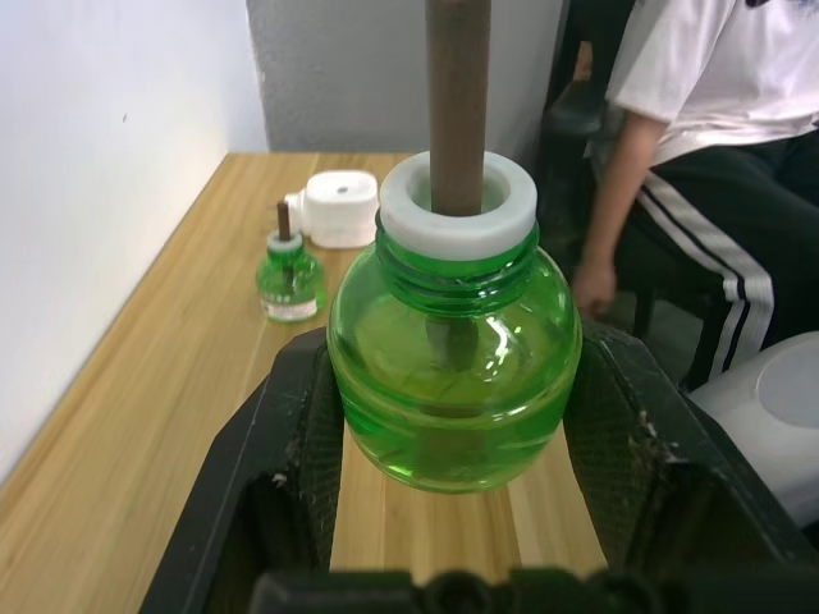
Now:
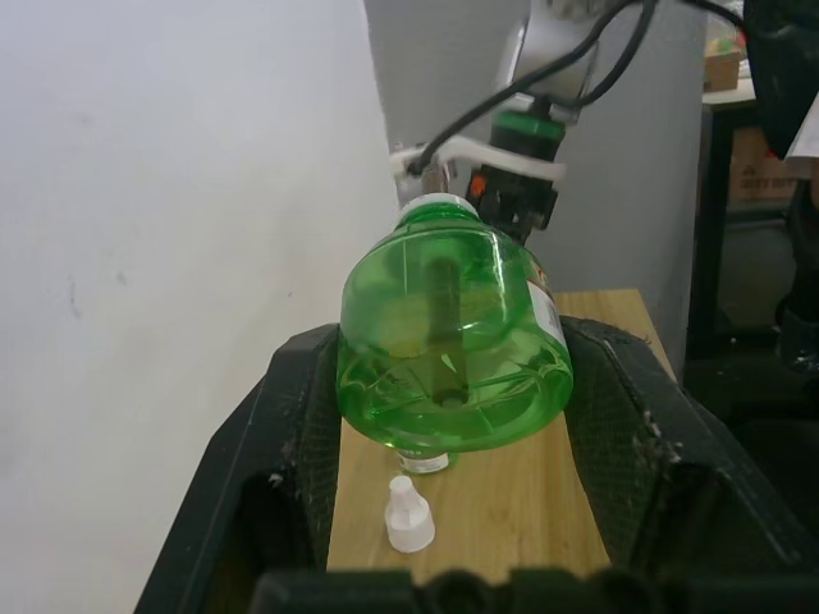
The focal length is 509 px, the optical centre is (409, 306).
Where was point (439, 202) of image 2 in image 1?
moved
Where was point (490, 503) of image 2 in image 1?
hidden
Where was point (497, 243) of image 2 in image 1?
moved
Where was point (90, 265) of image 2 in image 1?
out of view
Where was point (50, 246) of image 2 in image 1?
out of view
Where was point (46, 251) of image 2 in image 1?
out of view
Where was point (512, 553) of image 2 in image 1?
hidden
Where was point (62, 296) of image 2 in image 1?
out of view
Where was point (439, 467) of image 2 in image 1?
[306, 317]
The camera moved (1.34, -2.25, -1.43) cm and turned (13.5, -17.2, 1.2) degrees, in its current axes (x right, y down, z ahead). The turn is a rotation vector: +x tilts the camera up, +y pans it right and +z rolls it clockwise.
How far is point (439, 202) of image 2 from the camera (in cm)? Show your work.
Same point in image 1: it moved, so can't triangulate
Depth ≈ 11.3 cm
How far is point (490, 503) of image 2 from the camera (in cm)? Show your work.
Same point in image 1: hidden, so can't triangulate
Depth ≈ 32.2 cm
